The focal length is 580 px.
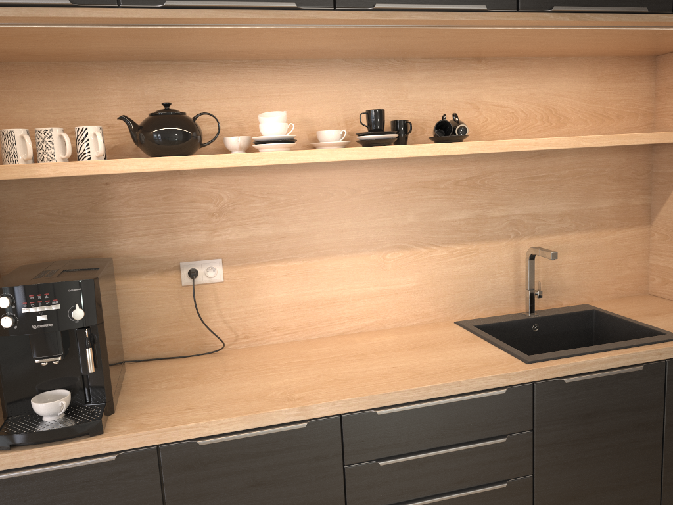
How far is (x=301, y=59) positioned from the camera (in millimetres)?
2068

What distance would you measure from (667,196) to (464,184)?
0.90 metres

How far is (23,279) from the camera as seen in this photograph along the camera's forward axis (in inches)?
62.4

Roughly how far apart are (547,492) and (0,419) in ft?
5.49

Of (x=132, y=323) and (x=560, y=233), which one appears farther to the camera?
(x=560, y=233)

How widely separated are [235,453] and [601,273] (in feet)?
5.79

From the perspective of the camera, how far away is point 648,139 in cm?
219

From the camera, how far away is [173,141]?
1.77 m

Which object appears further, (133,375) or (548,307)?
(548,307)

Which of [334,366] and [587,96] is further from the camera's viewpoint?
[587,96]

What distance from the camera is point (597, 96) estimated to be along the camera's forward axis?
7.88ft

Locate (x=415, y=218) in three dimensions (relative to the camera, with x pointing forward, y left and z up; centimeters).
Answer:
(227, -31, 13)

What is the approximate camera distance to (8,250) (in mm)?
1908

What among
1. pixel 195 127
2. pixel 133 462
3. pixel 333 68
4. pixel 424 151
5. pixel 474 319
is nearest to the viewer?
pixel 133 462

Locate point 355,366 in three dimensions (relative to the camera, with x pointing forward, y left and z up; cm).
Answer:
(190, -6, -37)

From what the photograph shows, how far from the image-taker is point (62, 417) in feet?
5.05

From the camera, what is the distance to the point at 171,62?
196 cm

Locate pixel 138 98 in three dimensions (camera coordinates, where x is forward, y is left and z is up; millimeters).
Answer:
(1947, 662, 513)

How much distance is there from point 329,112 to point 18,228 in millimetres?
1124

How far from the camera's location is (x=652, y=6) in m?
1.73

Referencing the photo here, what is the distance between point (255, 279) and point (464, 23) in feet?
3.64

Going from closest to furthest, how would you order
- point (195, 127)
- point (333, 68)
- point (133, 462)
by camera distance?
1. point (133, 462)
2. point (195, 127)
3. point (333, 68)

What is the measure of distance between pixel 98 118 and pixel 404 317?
4.35 ft
